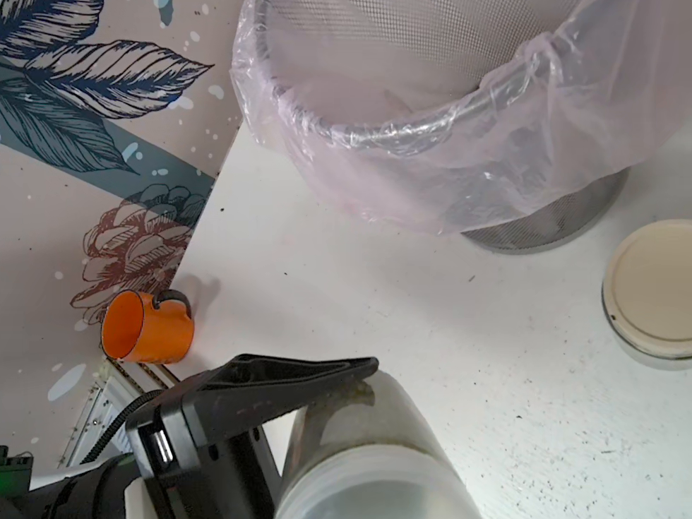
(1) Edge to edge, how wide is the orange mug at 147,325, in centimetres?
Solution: 11.7
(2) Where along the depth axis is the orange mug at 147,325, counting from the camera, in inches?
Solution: 23.7
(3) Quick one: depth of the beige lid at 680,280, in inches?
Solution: 11.7
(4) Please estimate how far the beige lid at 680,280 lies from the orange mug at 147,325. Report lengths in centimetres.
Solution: 56.2
